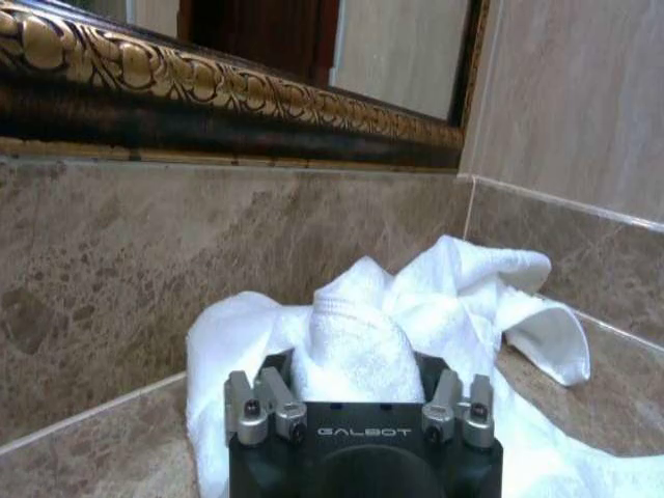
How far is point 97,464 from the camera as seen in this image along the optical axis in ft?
0.642

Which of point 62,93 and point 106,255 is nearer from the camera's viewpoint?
point 62,93

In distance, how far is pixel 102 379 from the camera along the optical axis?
22.5 cm

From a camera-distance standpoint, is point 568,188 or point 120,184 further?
point 568,188

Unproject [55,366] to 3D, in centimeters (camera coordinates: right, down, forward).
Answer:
(-17.0, 5.1, 20.5)

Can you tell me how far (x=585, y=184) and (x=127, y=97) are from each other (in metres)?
0.581

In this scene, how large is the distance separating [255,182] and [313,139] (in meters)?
0.063

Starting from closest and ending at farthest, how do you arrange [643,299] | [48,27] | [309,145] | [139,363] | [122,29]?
[48,27], [122,29], [139,363], [309,145], [643,299]

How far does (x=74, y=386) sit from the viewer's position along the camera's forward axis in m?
0.214

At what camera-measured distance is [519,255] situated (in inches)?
16.45

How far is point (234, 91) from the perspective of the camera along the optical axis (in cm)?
23.6

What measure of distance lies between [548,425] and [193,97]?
302 mm

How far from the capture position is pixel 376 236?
0.406m

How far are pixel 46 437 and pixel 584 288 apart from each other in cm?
61.9

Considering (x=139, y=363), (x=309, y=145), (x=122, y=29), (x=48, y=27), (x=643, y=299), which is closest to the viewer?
(x=48, y=27)

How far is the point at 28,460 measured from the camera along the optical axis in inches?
7.56

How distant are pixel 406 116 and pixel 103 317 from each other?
0.324 m

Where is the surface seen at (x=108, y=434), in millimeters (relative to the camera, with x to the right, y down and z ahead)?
(-143, 85, 213)

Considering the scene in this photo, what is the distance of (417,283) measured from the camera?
0.340 m

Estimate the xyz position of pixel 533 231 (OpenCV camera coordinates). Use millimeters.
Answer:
(316, -27, 535)

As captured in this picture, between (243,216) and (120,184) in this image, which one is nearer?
(120,184)

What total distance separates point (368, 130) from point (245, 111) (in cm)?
14.0

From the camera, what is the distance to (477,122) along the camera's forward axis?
0.584 metres
